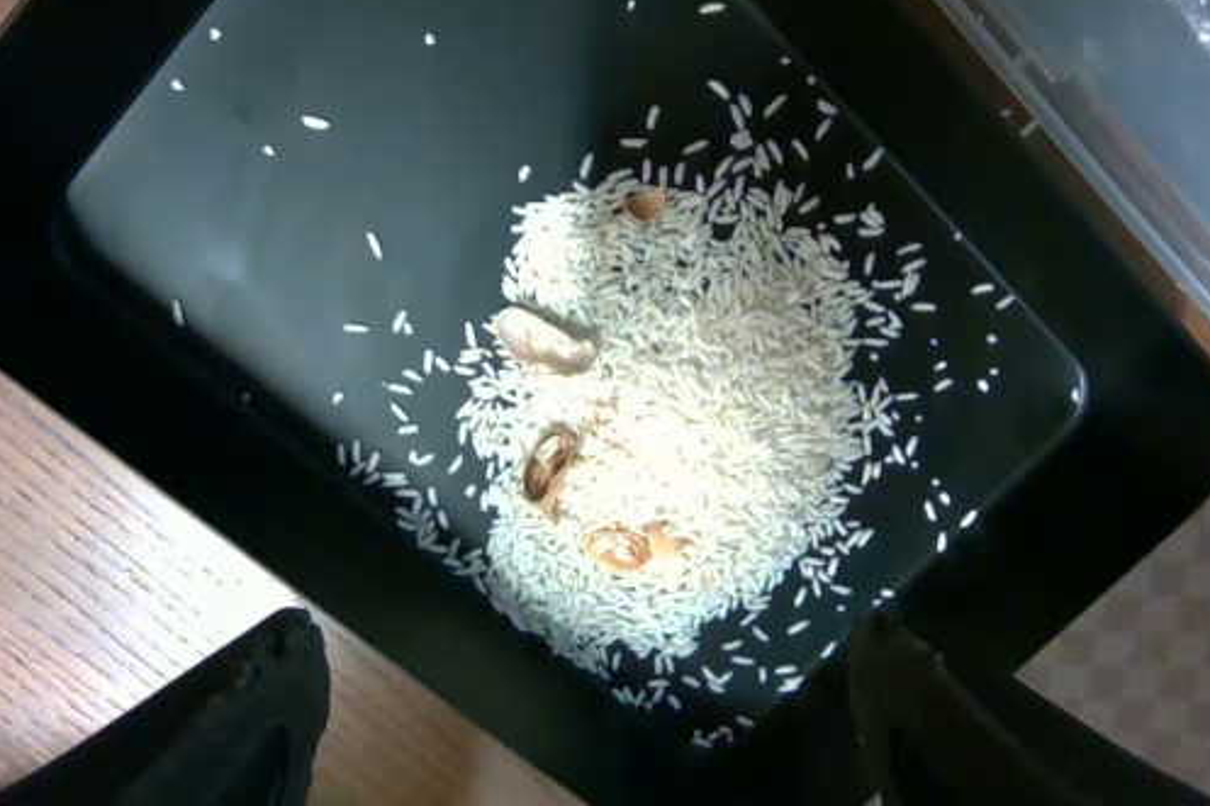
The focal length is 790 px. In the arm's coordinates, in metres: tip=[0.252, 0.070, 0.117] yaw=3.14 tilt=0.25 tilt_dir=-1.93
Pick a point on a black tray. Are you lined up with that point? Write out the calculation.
Black tray: at (54, 308)
Spot straight below the gripper: (540, 393)
Offset right in the picture: about -0.120 m
Offset up in the picture: about 0.025 m
Picture right, in the arm's axes = (cos(yaw), sin(yaw)) = (cos(3.14), sin(3.14)) = (-1.000, 0.002)
Picture up, in the arm's axes = (-sin(yaw), cos(yaw)) = (-0.002, -1.000)
Move = offset right * picture right + offset up * picture up = -0.120 * (-1.000, 0.002) + 0.025 * (-0.002, -1.000) = (0.120, -0.025) m
Target = tip + move = (0.252, 0.070) + (0.120, -0.025) = (0.372, 0.045) m
Length of the move = sqrt(0.120^2 + (-0.025)^2) = 0.123 m
Lined up (within 0.02 m)? 0.123 >= 0.02, so no
